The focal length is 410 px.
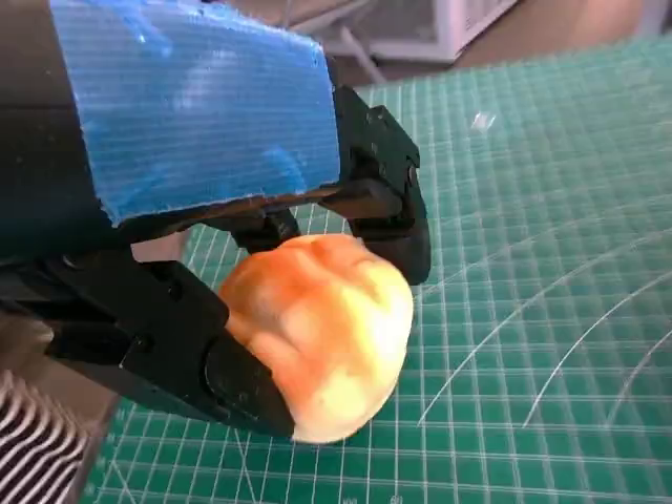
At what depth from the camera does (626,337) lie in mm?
149

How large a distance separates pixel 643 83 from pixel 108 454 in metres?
0.327

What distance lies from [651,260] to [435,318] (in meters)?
0.089

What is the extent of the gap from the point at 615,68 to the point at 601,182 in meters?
0.097

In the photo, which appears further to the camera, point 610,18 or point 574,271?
point 610,18

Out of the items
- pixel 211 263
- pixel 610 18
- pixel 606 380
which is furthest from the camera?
pixel 610 18

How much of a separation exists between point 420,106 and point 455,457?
0.691 ft

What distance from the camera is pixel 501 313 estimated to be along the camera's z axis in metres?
0.167

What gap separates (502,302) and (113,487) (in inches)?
6.82

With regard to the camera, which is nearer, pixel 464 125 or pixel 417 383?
pixel 417 383

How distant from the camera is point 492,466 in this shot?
0.135 m

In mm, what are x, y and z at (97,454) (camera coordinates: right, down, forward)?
(-100, 84, 172)

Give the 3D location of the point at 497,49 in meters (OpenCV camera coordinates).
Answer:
(0.528, -0.666, 1.327)

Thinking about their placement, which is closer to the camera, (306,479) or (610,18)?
(306,479)

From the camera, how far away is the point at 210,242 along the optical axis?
9.33 inches

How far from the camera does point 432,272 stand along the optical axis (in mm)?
187

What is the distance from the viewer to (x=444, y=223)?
20.3cm

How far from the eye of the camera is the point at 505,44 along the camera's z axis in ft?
4.382

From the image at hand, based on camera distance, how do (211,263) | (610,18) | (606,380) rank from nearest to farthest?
(606,380), (211,263), (610,18)

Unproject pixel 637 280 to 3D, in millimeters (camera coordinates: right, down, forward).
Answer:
(120, 10, 161)

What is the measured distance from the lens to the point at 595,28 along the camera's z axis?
4.129ft

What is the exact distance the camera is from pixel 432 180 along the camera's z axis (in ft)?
0.735

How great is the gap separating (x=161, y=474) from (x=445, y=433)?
0.111 m
